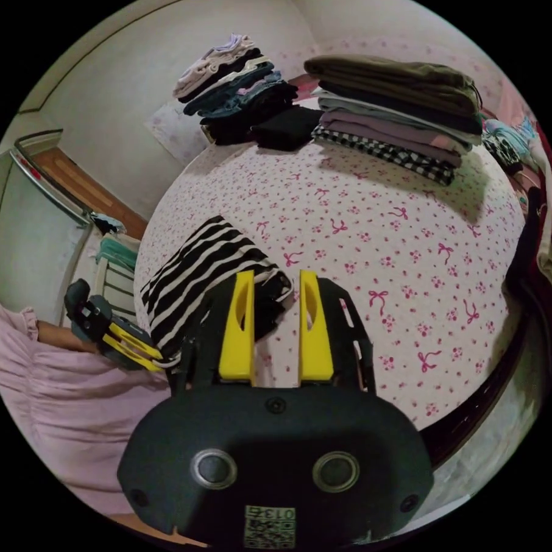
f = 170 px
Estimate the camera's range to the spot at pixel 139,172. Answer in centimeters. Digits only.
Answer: 119.1
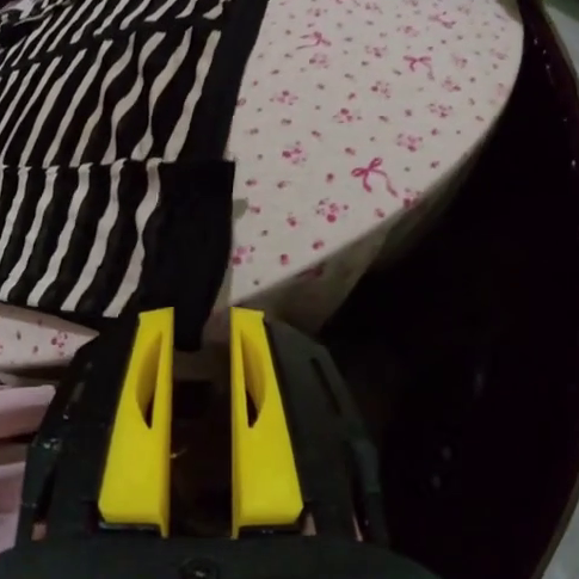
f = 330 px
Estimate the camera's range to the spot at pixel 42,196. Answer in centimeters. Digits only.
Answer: 21.3
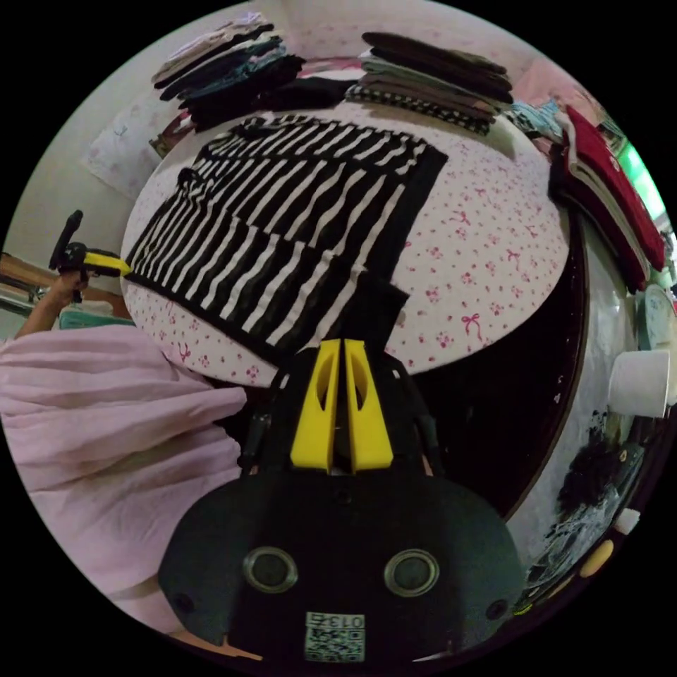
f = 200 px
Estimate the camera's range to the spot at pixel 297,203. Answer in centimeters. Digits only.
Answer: 20.8
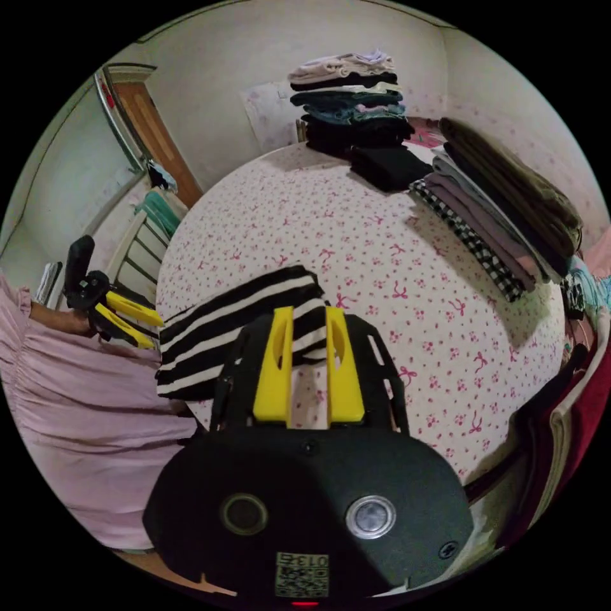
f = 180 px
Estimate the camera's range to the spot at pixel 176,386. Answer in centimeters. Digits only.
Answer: 20.8
